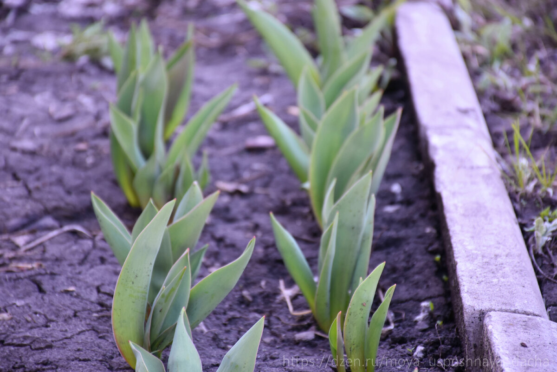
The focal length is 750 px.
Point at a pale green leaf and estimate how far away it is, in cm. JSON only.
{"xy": [136, 284], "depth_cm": 51.0}
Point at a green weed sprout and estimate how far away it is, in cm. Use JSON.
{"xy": [157, 120], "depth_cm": 68.1}
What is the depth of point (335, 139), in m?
0.664
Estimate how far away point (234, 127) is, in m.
0.905
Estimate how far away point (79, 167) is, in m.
0.783
